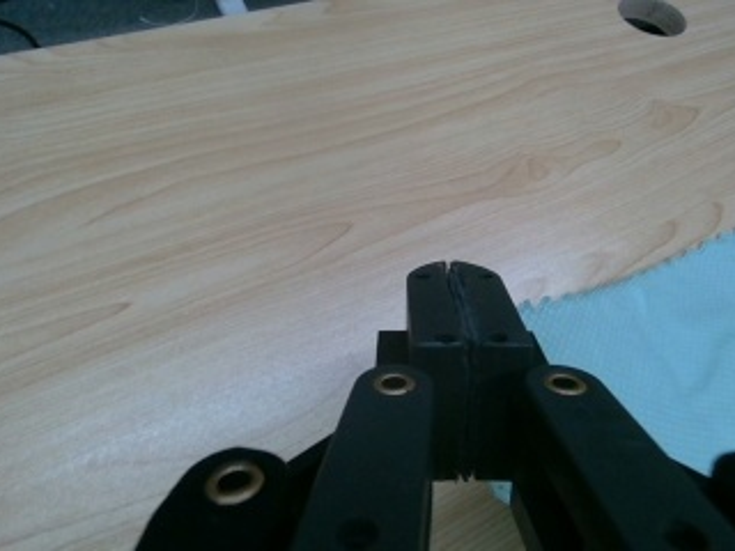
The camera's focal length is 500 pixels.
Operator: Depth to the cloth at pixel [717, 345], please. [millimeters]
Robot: I'd say 208 mm.
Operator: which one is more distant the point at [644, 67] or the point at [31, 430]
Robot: The point at [644, 67] is the more distant one.
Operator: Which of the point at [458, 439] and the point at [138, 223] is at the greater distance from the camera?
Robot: That's the point at [138, 223].
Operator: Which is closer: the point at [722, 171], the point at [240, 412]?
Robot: That's the point at [240, 412].
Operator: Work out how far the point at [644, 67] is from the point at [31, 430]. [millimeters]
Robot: Roughly 374 mm in a straight line.
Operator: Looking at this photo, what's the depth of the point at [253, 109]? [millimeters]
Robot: Maybe 269 mm.
